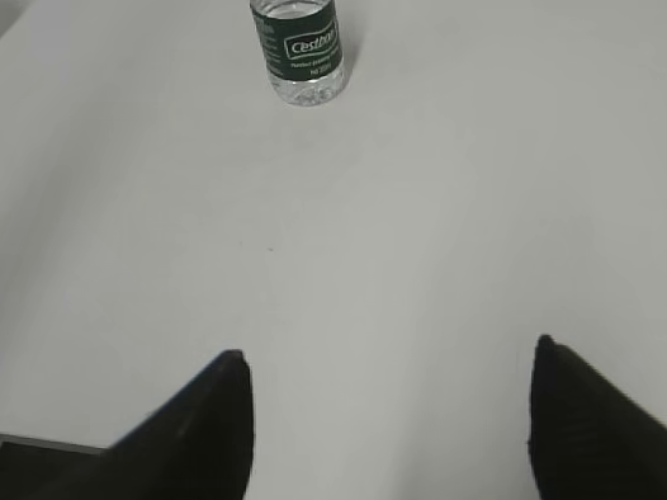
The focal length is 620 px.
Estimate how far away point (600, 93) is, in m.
0.475
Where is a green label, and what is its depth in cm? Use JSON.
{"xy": [299, 46], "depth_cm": 43.9}
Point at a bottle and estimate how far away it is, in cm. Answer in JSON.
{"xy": [291, 1], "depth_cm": 41.5}
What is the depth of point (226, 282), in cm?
38.9
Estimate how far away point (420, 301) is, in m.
0.374
